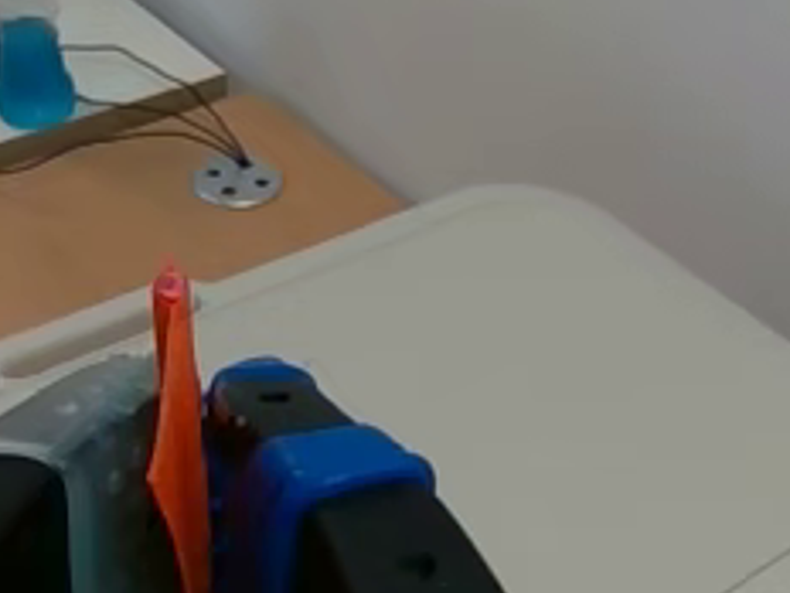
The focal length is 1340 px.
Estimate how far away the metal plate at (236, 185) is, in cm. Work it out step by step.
True span ≈ 6.9 cm
Edge pixels: (195, 184), (280, 184)
Span in the image = 280 - 195 = 85 px
Distance = focal length × true span / span in the image = 1340 × 6.9 / 85 = 108.8 cm
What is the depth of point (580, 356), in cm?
62.4
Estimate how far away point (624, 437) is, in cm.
58.4
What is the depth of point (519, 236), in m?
0.687
